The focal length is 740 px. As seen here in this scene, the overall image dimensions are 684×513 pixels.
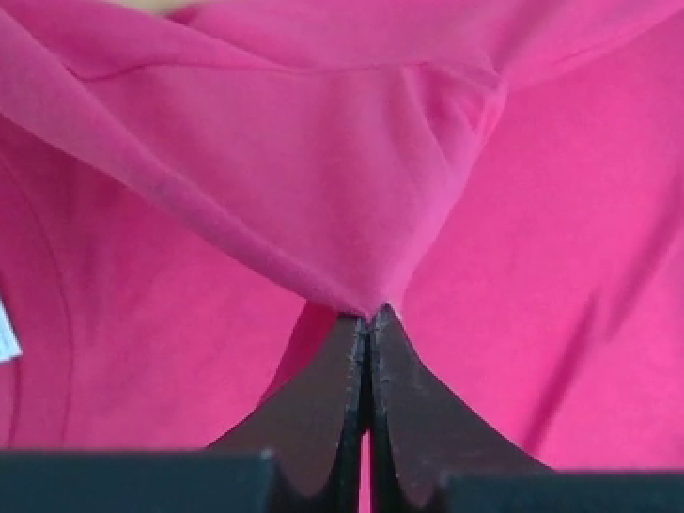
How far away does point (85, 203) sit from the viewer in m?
0.279

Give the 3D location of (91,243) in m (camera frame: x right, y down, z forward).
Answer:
(-0.094, -0.005, 0.280)

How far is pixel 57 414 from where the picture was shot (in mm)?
277

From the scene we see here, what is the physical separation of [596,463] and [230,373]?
0.230 meters

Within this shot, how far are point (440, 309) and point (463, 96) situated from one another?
0.104 meters

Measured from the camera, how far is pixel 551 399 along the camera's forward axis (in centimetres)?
39.9

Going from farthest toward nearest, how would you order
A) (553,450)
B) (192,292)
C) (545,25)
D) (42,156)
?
1. (553,450)
2. (545,25)
3. (192,292)
4. (42,156)

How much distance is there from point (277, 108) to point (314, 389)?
208 millimetres

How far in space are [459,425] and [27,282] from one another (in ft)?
0.737

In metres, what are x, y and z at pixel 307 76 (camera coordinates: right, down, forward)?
(-0.015, -0.076, 0.308)

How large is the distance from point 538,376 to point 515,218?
8.7 cm

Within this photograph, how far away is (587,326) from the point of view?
41.2 centimetres

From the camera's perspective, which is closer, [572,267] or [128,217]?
[128,217]

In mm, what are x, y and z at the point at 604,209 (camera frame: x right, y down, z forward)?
(152, -27, 419)

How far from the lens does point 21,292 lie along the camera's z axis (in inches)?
10.64

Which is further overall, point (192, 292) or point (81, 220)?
point (192, 292)

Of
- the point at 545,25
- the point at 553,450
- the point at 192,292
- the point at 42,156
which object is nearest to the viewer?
the point at 42,156

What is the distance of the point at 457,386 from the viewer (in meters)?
0.369

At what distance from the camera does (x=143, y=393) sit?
0.294 metres

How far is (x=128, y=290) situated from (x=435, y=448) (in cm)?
22.9

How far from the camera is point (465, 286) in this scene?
370mm

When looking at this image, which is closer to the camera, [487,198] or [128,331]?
[128,331]

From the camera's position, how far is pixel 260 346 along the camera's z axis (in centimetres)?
31.5
